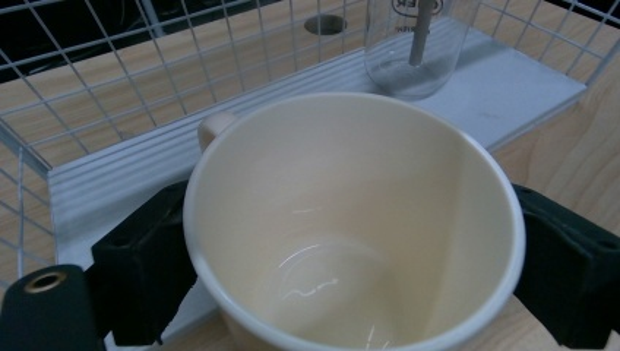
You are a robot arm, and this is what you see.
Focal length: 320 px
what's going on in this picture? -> dark gripper fingers are on either side of a cream mug, with a clear container, a white wire rack and a wooden surface behind it.
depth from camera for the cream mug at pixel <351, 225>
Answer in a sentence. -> It's about 136 mm away.
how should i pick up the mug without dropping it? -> grip it firmly on both sides and keep it upright as you lift it.
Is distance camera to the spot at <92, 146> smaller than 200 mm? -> No.
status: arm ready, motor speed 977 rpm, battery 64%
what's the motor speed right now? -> 977 rpm
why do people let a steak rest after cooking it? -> resting helps the meat hold on to its juices when you cut it.
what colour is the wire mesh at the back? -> the wire mesh is white.
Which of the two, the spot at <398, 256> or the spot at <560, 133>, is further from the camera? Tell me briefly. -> Probably the spot at <560, 133>.
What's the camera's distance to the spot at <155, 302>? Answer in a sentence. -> Its depth is about 69 mm.
